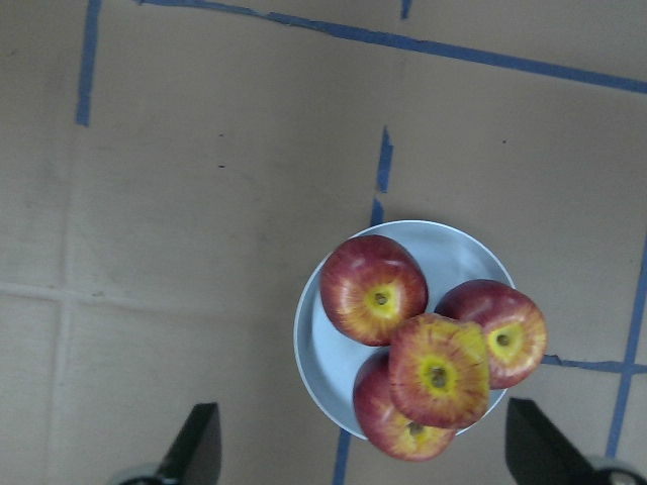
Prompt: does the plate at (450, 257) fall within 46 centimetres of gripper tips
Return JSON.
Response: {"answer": true}

